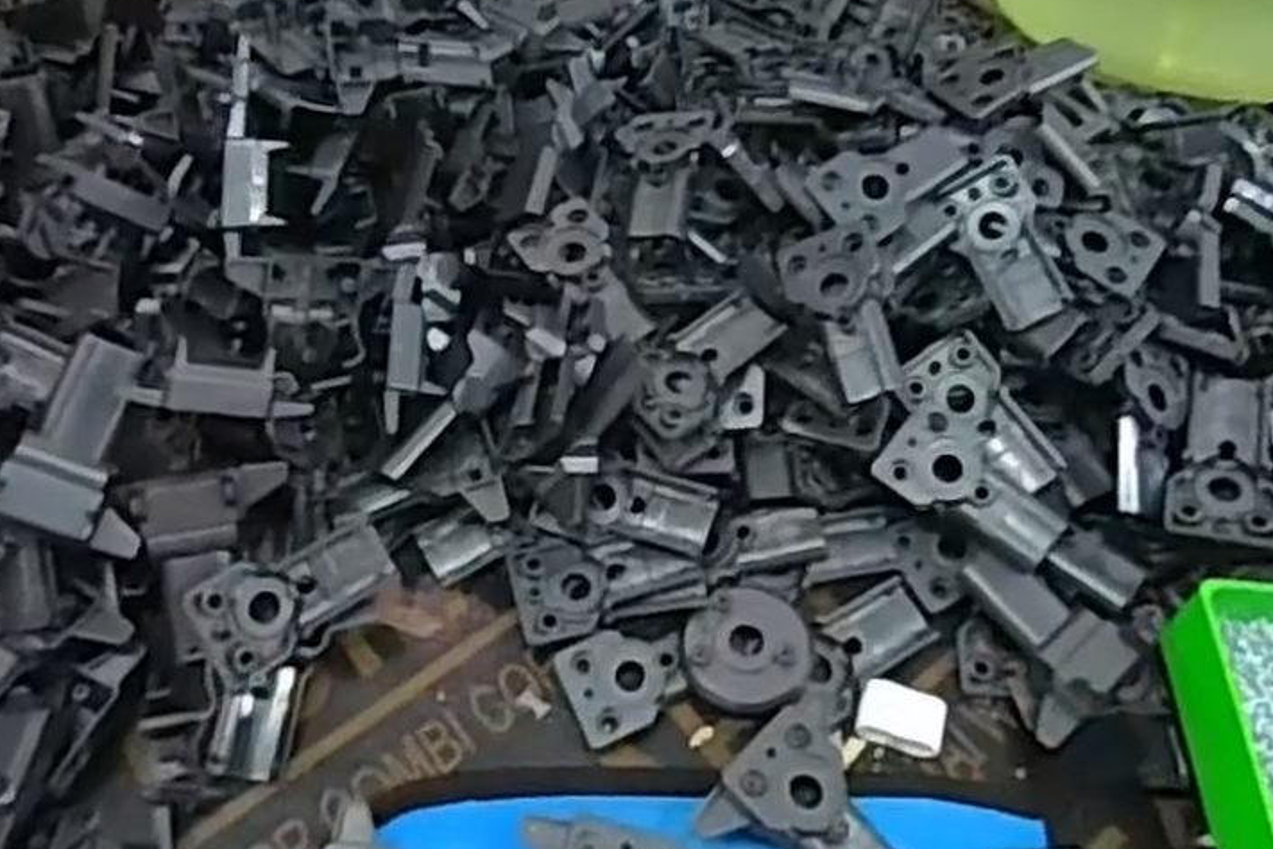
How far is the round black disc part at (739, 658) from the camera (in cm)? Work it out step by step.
Opposite edges: (681, 650), (812, 650)
Real span ≈ 4.2 cm
Span in pixels = 812 - 681 = 131 px
Focal length ≈ 1260 px
Distance = focal length * real span / span in pixels = 1260 * 4.2 / 131 = 40.4 cm
